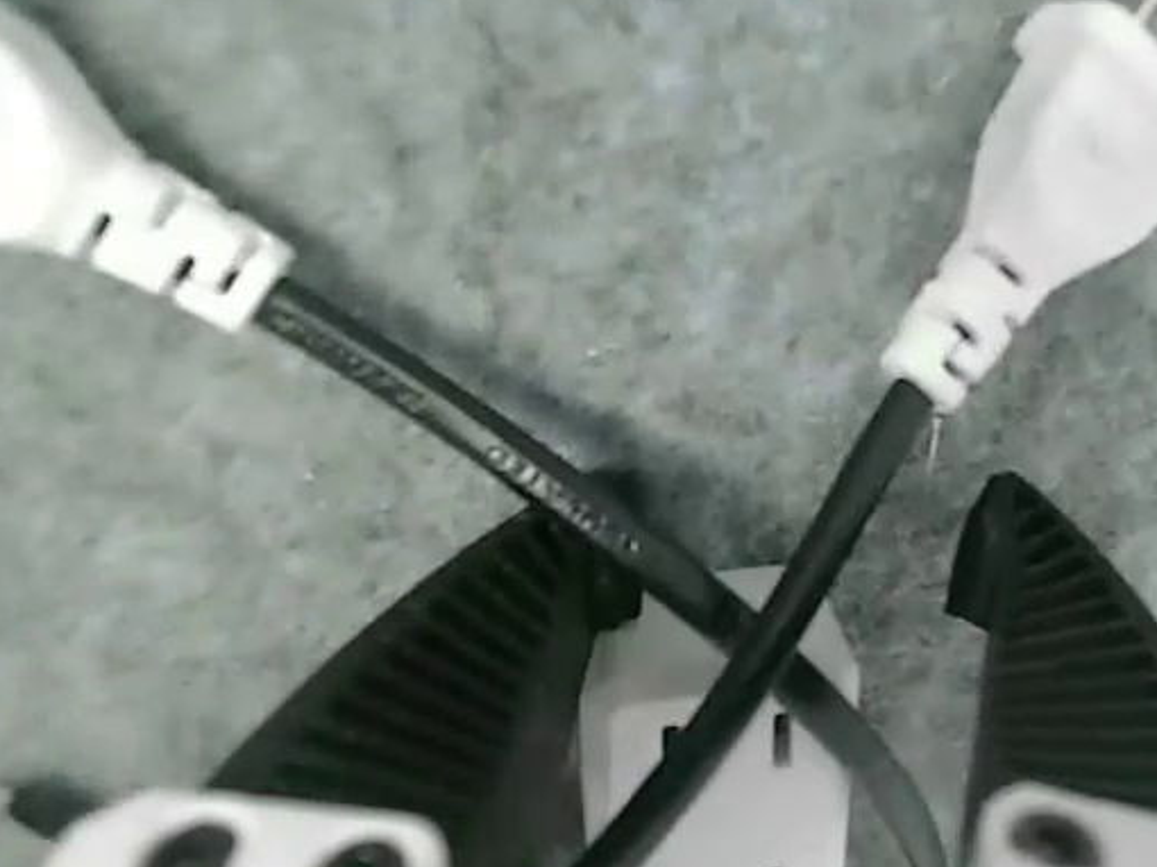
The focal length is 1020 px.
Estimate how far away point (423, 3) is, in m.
0.10
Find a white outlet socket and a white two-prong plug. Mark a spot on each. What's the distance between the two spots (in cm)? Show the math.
White outlet socket: at (772, 813), depth ≈ 11.6 cm
White two-prong plug: at (1087, 137), depth ≈ 10.2 cm
Offset in the image plane ≈ 8.0 cm
Depth offset = 11.6 - 10.2 = 1.4 cm
Distance = √(offset in the image plane² + depth offset²) = √(8.0² + 1.4²) = 8.1 cm
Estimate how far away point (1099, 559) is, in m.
0.11
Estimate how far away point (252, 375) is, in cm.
10.4
